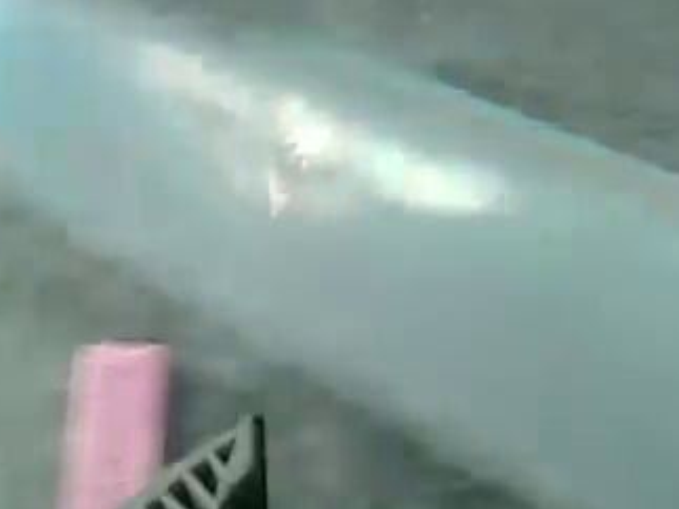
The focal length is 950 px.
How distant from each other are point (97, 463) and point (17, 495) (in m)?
0.026

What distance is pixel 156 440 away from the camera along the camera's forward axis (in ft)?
0.624

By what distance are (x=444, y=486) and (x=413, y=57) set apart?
0.340ft

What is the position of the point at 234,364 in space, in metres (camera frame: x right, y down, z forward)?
(-0.023, 0.024, 0.206)

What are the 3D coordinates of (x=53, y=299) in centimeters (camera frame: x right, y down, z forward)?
(-6.4, 1.0, 21.6)

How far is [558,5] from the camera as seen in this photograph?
0.235 m

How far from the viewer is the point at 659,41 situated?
0.753 feet

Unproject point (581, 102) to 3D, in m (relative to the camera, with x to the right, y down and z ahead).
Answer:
(0.057, -0.036, 0.226)

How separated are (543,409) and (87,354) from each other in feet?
0.462

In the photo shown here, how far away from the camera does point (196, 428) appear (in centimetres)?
20.1

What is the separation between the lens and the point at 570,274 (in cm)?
9.1

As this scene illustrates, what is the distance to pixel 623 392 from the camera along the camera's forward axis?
0.286 ft

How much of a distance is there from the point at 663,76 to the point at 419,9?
61 mm

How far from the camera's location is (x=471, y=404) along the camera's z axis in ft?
0.312

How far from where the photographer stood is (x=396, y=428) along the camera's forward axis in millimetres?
199

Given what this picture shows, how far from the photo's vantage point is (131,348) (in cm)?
19.5

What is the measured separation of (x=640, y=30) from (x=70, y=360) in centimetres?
15.4

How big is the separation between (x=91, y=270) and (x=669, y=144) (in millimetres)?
136
